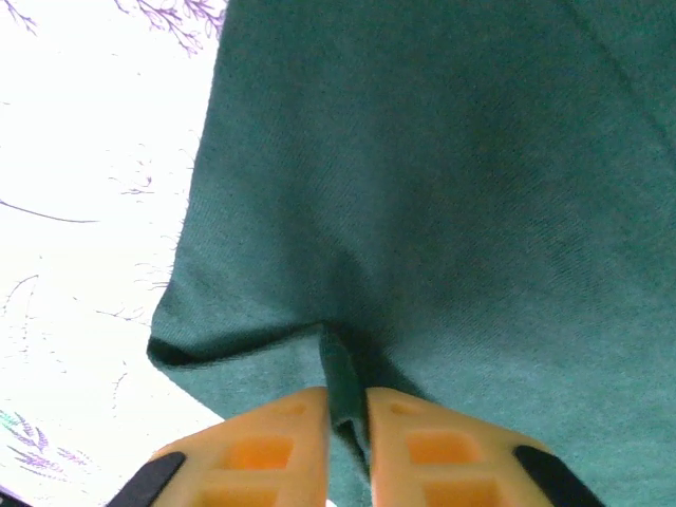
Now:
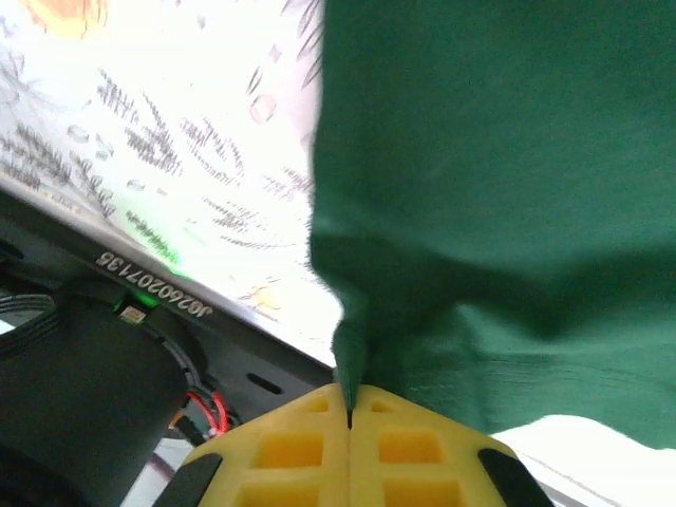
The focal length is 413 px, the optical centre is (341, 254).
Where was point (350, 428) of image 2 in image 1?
on the gripper
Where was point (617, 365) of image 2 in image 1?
out of view
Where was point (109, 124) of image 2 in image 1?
out of view
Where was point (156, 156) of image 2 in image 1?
out of view
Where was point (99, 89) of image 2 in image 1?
out of view
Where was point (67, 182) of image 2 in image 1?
out of view
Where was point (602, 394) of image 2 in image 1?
out of view
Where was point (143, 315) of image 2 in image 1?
moved
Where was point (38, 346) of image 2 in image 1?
moved
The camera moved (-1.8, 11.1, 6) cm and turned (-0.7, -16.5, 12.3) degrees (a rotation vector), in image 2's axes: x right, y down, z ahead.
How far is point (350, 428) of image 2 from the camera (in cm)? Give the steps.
Match in image 1: it moves with the camera, so can't triangulate
Depth ≈ 7.1 cm
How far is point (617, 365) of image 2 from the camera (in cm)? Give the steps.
Match in image 1: out of view, so can't triangulate
Depth ≈ 11.9 cm
